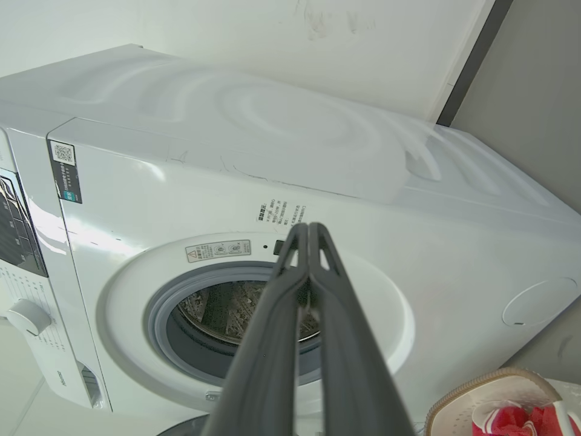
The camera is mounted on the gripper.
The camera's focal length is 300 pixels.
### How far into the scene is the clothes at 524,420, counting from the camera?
Relative to the camera, the clothes at 524,420 sit at a depth of 41.9cm.

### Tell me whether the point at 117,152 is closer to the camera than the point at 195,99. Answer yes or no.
yes

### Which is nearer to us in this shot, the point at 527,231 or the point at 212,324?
Of the point at 527,231 and the point at 212,324, nearest the camera position is the point at 527,231.

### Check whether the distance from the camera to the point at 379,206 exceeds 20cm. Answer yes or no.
yes

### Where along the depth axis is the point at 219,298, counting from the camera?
Judging by eye, the point at 219,298 is 79.5cm from the camera.

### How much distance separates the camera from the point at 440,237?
The point at 440,237 has a depth from the camera of 34.2cm.

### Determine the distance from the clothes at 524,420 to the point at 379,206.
Measured in 3D, the distance from the clothes at 524,420 to the point at 379,206 is 42.2cm.

